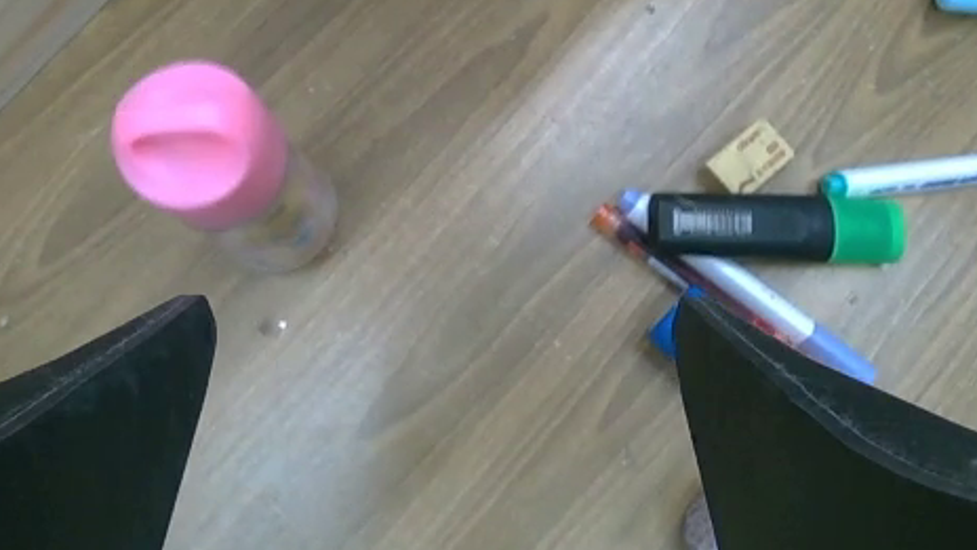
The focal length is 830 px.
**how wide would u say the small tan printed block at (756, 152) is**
0.8 inches

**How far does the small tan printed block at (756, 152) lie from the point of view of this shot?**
13.3 inches

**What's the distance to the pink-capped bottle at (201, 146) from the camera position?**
8.6 inches

